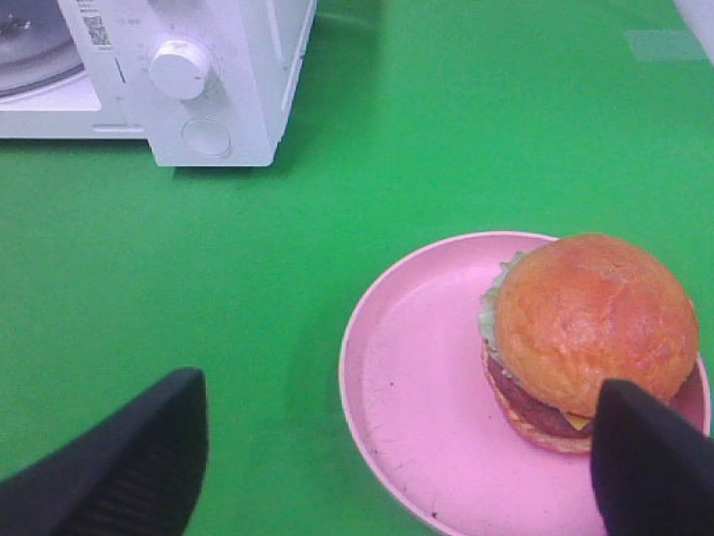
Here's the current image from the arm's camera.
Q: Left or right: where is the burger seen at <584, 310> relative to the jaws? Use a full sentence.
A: To reach the burger seen at <584, 310>, the hand has to go right.
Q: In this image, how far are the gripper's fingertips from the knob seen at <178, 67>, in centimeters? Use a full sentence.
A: The knob seen at <178, 67> lies roughly 38.1 cm from the fingertips.
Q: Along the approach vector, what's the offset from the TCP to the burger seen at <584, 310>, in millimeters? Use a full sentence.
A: Only counting the approach direction, the burger seen at <584, 310> is forward of the fingertip plane by 182 mm.
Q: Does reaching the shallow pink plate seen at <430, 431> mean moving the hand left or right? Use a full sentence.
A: The shallow pink plate seen at <430, 431> is positioned to the gripper's right.
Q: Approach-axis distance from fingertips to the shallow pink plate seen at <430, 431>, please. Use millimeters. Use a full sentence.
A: The approach depth from the fingertips to the shallow pink plate seen at <430, 431> is about 211 mm.
